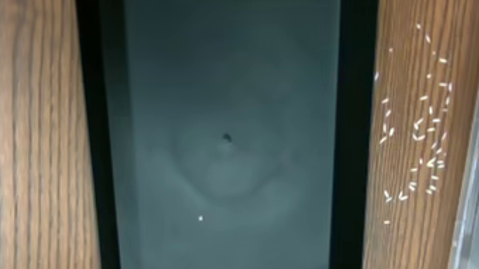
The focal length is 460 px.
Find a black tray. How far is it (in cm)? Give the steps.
Pixel: (228, 33)
Opposite edges: (90, 143), (368, 143)
Apparent size = 368 - 90 = 278 px
Real size ~ 20.6 cm
Distance from the camera = focal length * real size / apparent size = 460 * 20.6 / 278 = 34.1 cm
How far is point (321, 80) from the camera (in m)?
0.34
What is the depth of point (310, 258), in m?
0.37
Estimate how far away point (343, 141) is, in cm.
34.9
